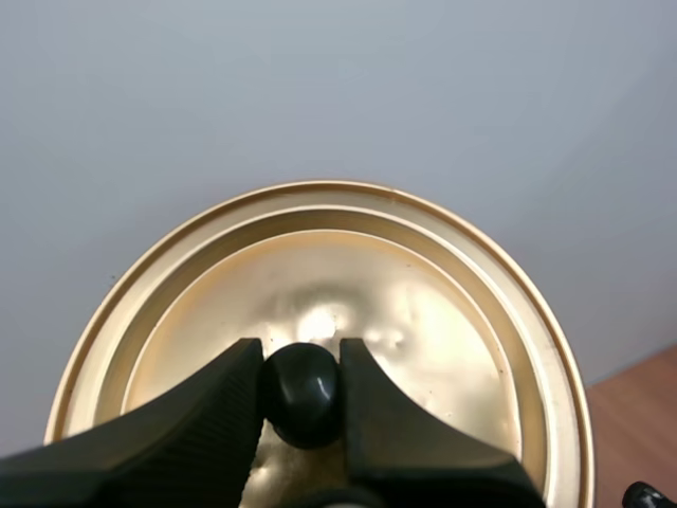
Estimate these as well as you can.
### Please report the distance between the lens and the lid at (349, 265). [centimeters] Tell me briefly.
15.7 cm, roughly.

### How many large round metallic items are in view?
Just one

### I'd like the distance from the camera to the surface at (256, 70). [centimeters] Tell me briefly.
Depth: 21.0 cm.

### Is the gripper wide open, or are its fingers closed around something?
Closed around something

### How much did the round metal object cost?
Can't tell from the photo

